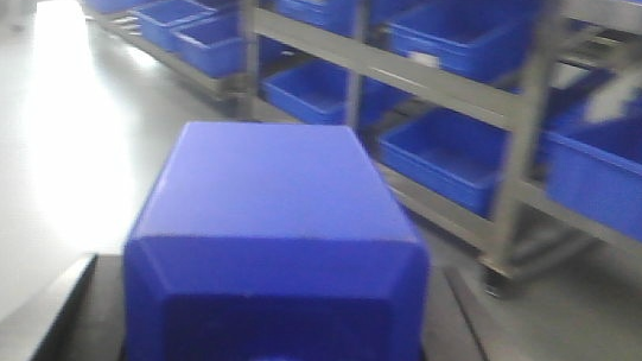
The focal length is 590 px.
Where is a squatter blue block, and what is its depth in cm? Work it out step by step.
Pixel: (278, 265)
Endpoints: (126, 297), (422, 306)
Apparent span = √((422 − 126)² + (306 − 297)²) = 296 px
Physical span ≈ 4.2 cm
Depth = focal length × physical span ÷ apparent span = 590 × 4.2 ÷ 296 = 8.4 cm
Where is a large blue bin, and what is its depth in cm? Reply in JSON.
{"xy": [596, 179], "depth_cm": 135.3}
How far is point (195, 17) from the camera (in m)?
2.982
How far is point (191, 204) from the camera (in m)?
0.089
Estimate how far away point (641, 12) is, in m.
1.261
